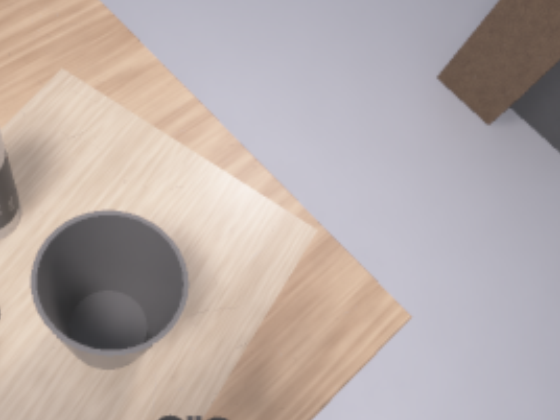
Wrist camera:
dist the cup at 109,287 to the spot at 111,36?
23.7 centimetres.
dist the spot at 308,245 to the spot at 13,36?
30.1 centimetres.
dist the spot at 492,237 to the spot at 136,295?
142.5 centimetres.
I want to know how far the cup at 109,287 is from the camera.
35.8 centimetres.
